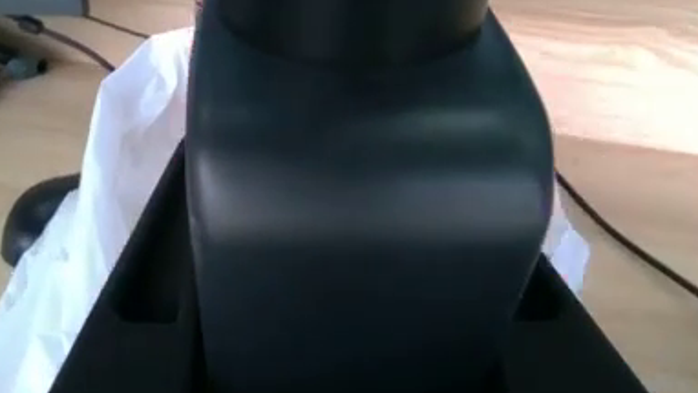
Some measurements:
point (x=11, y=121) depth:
48.1 centimetres
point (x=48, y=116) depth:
49.3 centimetres
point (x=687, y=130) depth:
49.5 centimetres
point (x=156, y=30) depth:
55.6 centimetres
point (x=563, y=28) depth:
47.7 centimetres
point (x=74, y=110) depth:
50.5 centimetres
